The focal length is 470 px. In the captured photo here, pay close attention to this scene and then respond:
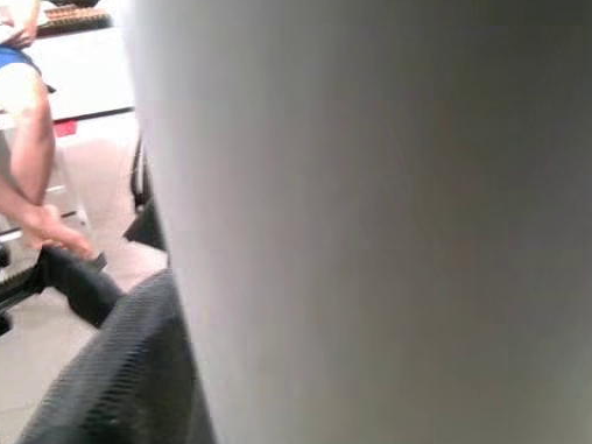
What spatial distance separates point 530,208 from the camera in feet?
0.151

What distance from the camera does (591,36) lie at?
0.039 metres

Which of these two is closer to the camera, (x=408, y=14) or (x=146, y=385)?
(x=408, y=14)

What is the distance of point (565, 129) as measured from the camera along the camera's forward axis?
0.043 m

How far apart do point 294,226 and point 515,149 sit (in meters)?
0.022

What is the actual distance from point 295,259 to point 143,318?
0.026 metres

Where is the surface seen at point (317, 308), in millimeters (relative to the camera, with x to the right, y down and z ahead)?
(2, 10, 53)

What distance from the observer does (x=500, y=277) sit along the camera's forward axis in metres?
0.049

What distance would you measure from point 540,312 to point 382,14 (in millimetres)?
35

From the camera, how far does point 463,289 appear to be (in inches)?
1.98

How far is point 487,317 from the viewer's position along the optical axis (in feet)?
0.169

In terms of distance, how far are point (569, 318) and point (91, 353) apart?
59mm

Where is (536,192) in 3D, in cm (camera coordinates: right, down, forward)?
(2.3, -0.3, 4.5)

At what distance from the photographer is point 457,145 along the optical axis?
43mm

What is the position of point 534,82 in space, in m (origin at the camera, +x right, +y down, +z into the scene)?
(0.020, -0.012, 0.040)

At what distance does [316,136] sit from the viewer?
0.045 metres

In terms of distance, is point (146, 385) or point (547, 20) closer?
point (547, 20)

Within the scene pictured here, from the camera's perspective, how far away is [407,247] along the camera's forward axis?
0.049 m
